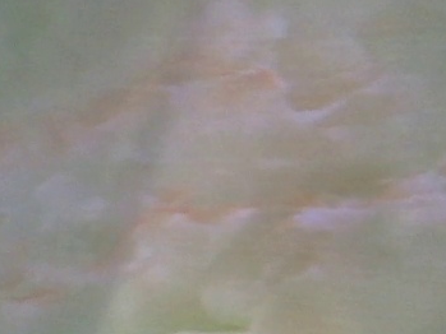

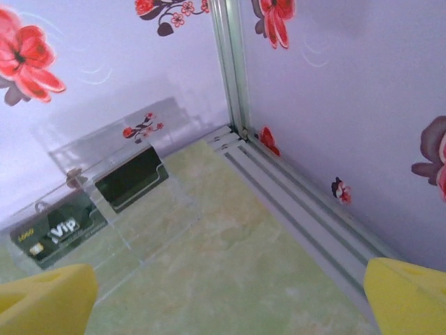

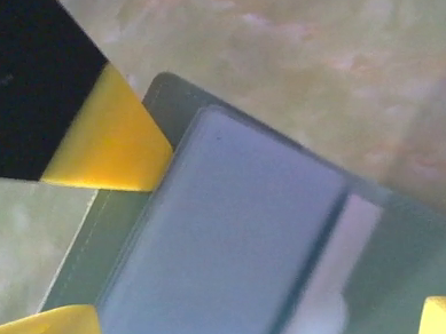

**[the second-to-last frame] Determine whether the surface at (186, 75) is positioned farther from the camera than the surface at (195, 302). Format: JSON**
{"estimate": true}

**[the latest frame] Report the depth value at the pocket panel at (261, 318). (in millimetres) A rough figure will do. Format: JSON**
{"estimate_mm": 152}

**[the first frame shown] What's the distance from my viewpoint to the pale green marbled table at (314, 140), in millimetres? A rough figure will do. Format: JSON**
{"estimate_mm": 116}

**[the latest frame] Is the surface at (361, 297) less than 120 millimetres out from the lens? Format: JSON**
{"estimate": false}

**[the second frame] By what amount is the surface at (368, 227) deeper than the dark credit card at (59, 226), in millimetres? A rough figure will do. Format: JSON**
{"estimate_mm": 60}

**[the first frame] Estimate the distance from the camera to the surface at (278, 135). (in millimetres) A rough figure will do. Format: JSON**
{"estimate_mm": 118}

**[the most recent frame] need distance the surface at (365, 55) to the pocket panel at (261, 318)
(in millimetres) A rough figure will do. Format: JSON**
{"estimate_mm": 114}

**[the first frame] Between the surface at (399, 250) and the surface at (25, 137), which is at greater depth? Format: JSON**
{"estimate": "surface at (25, 137)"}

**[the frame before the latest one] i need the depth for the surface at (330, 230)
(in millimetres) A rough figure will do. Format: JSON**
{"estimate_mm": 363}

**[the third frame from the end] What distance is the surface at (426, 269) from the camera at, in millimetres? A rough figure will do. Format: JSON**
{"estimate_mm": 109}

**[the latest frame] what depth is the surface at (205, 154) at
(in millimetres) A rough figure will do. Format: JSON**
{"estimate_mm": 138}

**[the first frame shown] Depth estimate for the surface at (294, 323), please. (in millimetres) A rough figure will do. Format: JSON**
{"estimate_mm": 113}

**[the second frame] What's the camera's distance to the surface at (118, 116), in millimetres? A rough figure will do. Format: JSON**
{"estimate_mm": 431}

